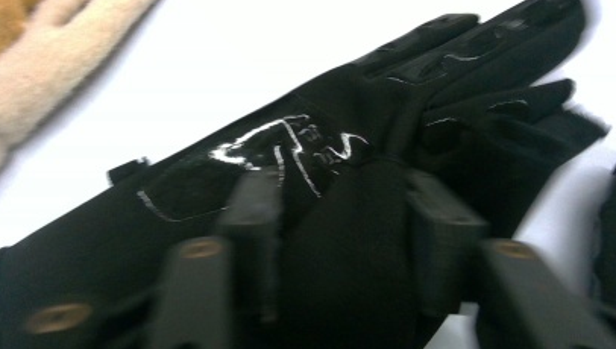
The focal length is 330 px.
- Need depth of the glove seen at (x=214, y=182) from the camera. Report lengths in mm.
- 100 millimeters
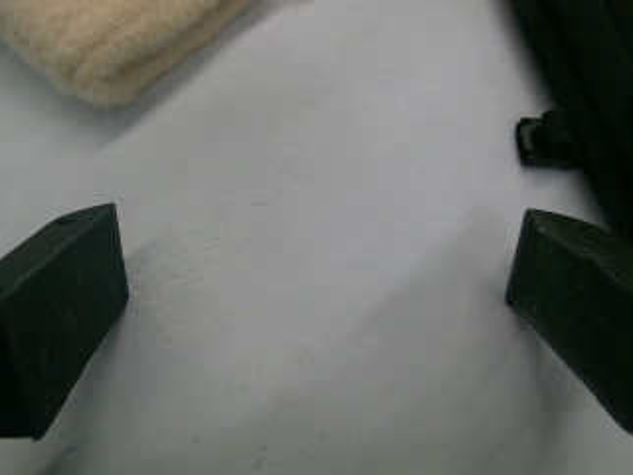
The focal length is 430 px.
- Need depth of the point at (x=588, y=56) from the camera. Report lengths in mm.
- 120 millimeters
